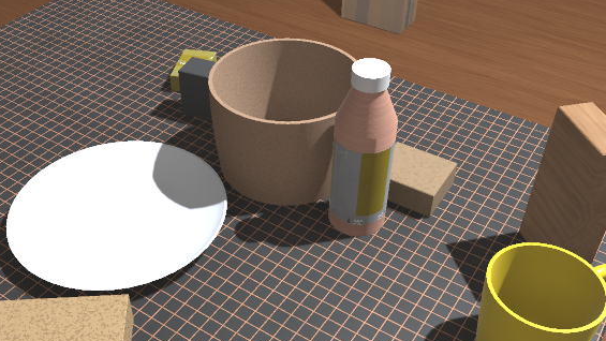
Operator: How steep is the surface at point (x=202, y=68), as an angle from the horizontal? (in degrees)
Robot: 0°.
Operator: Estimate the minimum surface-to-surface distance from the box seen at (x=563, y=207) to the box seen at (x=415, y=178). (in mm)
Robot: 74 millimeters.
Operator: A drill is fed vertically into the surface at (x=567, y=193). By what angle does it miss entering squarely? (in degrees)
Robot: 90°.
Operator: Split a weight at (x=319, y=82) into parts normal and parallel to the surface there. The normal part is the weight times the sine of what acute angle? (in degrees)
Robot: 3°.
